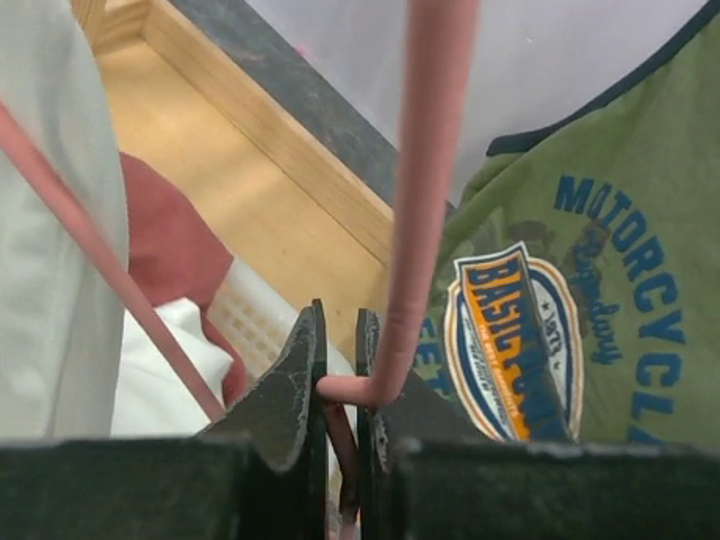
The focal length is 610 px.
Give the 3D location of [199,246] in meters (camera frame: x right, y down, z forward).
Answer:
(-0.093, -0.014, 0.352)

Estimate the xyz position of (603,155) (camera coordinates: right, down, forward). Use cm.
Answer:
(17.3, -8.1, 43.2)

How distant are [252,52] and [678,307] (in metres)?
0.536

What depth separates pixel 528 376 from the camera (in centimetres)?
43.8

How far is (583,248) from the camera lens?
1.384 ft

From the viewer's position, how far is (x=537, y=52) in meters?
0.616

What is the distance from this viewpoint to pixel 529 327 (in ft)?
1.492

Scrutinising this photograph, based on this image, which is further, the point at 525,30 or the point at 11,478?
the point at 525,30

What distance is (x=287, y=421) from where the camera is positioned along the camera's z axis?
83mm

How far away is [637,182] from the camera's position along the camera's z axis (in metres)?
0.394

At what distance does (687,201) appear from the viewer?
1.157 ft

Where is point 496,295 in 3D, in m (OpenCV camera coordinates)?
(0.106, 0.019, 0.479)

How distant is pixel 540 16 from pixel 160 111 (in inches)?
15.09

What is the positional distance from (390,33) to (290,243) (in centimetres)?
29.1

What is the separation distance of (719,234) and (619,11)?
32.8cm

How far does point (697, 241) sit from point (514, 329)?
0.155 meters

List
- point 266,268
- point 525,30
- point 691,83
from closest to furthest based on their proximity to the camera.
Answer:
point 691,83 → point 266,268 → point 525,30

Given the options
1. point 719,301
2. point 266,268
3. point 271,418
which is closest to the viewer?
point 271,418

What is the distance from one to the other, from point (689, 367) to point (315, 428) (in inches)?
11.67

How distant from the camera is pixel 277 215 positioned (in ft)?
1.874

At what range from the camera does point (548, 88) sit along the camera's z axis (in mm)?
628

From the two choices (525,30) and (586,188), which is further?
(525,30)

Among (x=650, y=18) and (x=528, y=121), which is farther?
(x=528, y=121)
